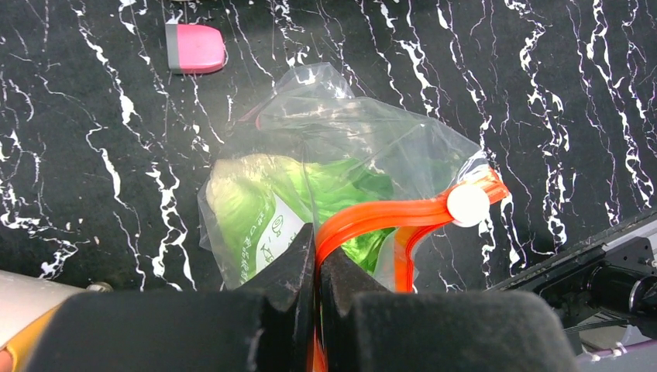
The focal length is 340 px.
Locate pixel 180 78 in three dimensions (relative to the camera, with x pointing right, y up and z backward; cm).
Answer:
(-14.5, 11.3, -34.1)

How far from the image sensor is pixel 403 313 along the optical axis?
33 mm

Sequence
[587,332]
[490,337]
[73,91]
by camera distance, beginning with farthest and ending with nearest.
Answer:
1. [587,332]
2. [73,91]
3. [490,337]

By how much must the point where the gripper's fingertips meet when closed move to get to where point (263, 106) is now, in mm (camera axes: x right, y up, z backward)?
(-62, 107, -210)

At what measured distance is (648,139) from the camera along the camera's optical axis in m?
0.48

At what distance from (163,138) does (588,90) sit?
54.4 cm

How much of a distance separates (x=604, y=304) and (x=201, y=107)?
548 mm

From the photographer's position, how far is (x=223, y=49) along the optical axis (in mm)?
333

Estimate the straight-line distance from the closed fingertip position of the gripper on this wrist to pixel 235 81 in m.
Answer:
0.26

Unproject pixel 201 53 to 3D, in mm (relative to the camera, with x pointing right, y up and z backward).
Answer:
(-118, 133, -325)

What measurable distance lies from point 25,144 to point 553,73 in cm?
61.1

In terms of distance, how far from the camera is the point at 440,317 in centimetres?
3.2

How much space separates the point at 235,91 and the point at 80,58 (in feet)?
0.49

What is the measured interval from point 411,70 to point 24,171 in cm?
41.5

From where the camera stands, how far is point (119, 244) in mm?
333

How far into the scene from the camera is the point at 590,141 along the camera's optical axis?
1.496 ft

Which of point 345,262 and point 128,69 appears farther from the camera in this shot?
point 128,69

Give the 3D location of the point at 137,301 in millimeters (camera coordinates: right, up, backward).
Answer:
(-18, -11, -33)

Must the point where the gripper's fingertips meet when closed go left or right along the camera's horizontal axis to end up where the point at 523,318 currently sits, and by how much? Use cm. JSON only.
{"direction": "right", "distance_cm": 2.1}

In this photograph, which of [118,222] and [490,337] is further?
[118,222]

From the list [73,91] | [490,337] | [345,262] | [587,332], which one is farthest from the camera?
[587,332]

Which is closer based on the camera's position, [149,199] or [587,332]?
[149,199]

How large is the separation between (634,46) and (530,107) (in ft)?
0.65

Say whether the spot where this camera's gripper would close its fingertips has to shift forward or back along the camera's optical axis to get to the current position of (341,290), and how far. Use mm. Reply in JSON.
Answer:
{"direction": "back", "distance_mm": 73}

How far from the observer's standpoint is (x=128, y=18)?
1.078 ft

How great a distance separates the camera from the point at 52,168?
318mm

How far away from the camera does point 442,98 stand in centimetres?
40.5
